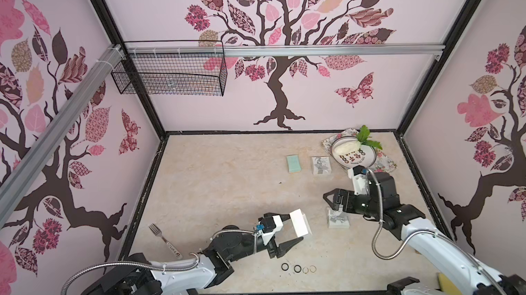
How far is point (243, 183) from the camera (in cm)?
105.0
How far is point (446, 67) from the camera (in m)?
0.971
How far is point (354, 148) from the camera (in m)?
1.116
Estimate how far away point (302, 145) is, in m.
1.180
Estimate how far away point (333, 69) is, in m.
1.039
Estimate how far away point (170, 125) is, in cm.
128.9
